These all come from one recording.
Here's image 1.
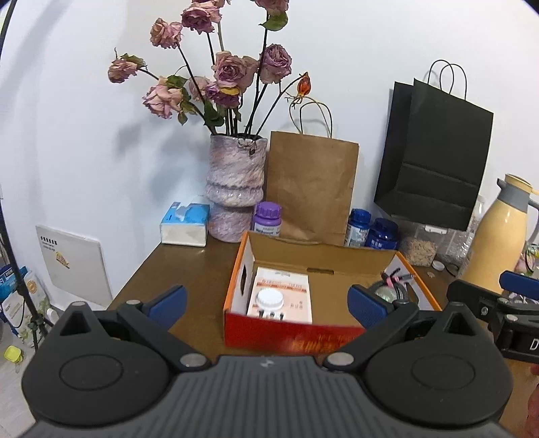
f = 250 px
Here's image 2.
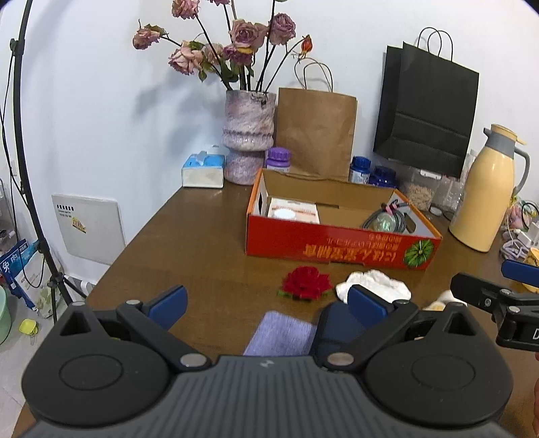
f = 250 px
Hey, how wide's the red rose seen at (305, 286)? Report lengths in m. About 0.043 m.
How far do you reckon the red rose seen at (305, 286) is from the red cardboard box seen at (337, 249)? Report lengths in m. About 0.100 m.
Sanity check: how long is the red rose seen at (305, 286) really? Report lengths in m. About 0.064 m.
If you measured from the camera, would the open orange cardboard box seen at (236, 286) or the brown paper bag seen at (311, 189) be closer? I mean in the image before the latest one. The open orange cardboard box.
